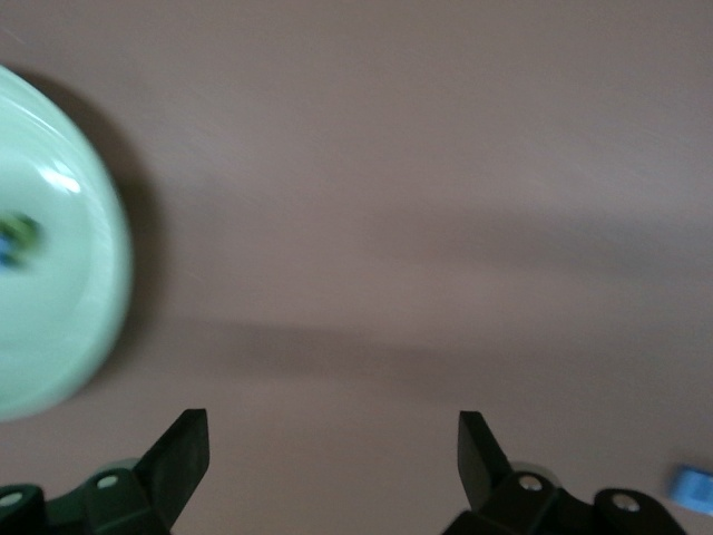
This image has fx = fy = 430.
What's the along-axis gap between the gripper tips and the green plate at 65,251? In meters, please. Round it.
0.09 m.

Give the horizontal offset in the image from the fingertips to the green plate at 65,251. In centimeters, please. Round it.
16 cm to the left.

